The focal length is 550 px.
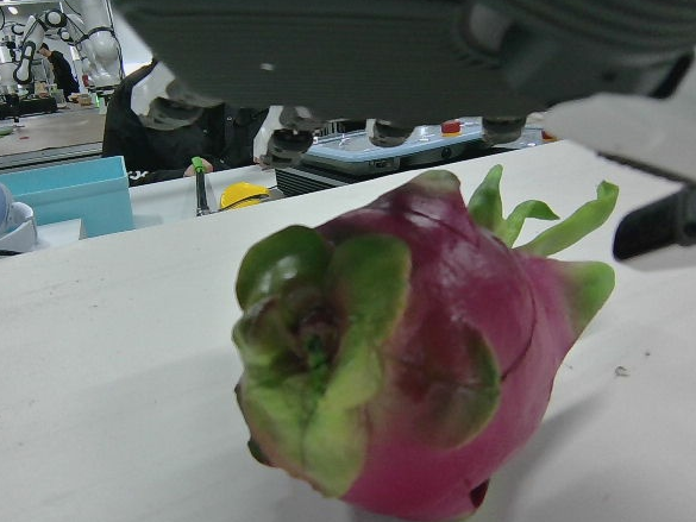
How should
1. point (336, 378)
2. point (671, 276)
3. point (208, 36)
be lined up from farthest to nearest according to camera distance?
point (671, 276) > point (336, 378) > point (208, 36)

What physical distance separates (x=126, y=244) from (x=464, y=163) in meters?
0.42

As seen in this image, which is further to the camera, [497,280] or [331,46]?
[497,280]

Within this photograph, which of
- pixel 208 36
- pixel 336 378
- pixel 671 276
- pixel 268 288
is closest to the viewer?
pixel 208 36

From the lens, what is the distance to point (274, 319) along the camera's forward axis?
0.14 metres

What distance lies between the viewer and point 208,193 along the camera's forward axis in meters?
1.07

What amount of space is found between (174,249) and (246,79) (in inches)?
16.87

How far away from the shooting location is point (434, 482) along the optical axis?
153 mm

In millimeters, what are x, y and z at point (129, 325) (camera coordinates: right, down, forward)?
(-142, 42, 356)

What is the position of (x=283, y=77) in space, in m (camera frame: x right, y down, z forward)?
(-0.011, -0.030, 0.090)

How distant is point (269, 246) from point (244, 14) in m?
0.09

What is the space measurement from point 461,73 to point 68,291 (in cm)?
41.4

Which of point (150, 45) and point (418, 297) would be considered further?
point (418, 297)

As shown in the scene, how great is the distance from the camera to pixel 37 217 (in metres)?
0.71

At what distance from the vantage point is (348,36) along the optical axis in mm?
79

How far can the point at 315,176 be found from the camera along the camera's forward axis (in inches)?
32.34

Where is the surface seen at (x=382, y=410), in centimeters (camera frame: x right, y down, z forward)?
(0.9, 3.7, 13.8)

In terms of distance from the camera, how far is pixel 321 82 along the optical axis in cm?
9.0

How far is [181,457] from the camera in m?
0.23

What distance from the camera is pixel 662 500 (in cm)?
18.9

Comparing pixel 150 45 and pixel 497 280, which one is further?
pixel 497 280

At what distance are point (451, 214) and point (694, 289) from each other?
0.773 ft

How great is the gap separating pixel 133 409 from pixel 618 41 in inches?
10.38
